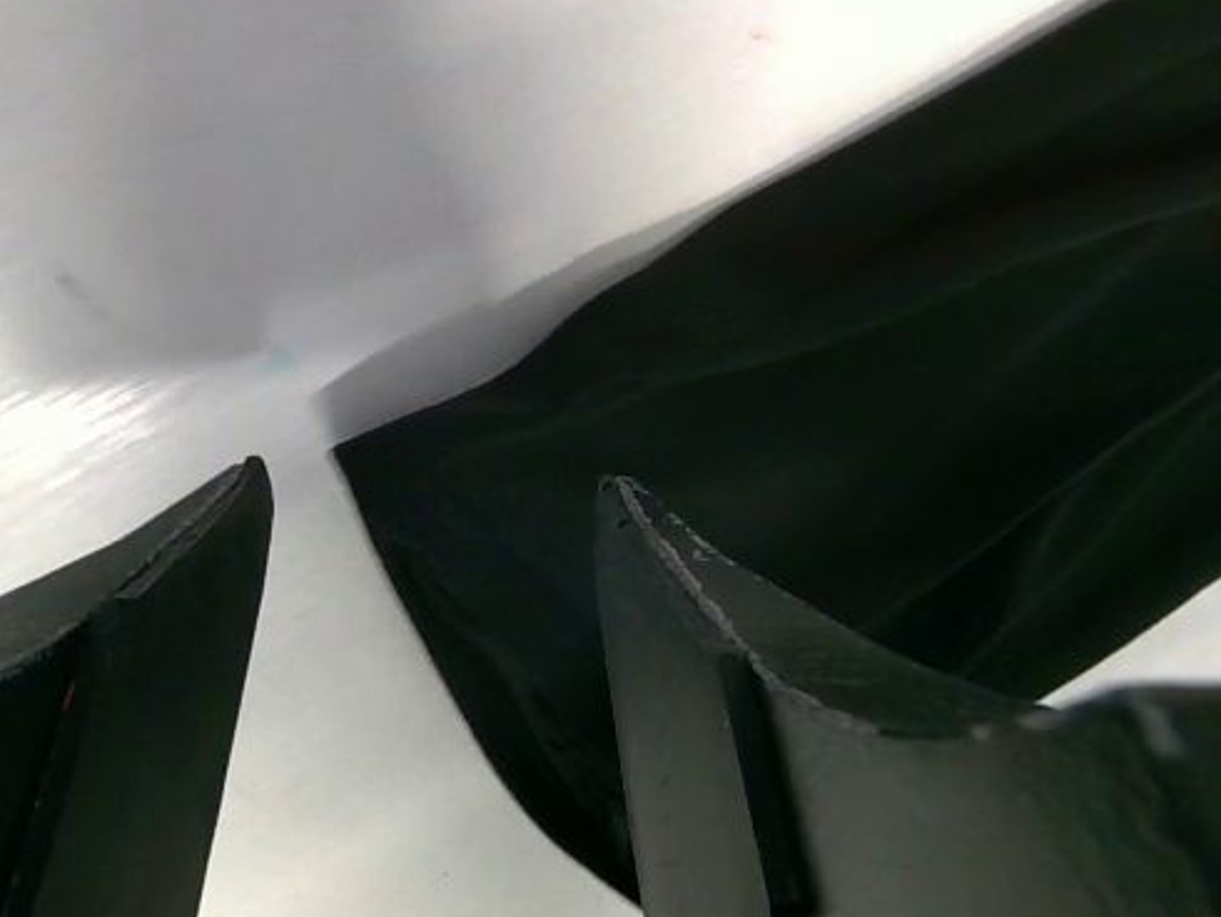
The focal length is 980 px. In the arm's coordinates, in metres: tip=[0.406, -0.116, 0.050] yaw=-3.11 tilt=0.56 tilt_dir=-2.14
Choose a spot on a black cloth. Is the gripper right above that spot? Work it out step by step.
Black cloth: at (948, 382)
Where the gripper would land: (370, 389)
Error right in the picture: about 0.139 m
Error up in the picture: about -0.017 m
Picture right, in the arm's axes = (cos(yaw), sin(yaw)) = (cos(-3.11), sin(-3.11)) = (-1.000, -0.032)
Picture up, in the arm's axes = (-sin(yaw), cos(yaw)) = (0.032, -1.000)
Move = error right * picture right + error up * picture up = 0.139 * (-1.000, -0.032) + (-0.017) * (0.032, -1.000) = (-0.140, 0.013) m
New position = tip + move = (0.406, -0.116) + (-0.140, 0.013) = (0.266, -0.103) m
Distance to move = sqrt((-0.140)^2 + 0.013^2) = 0.141 m
Lined up (within 0.02 m)? 0.141 >= 0.02, so no
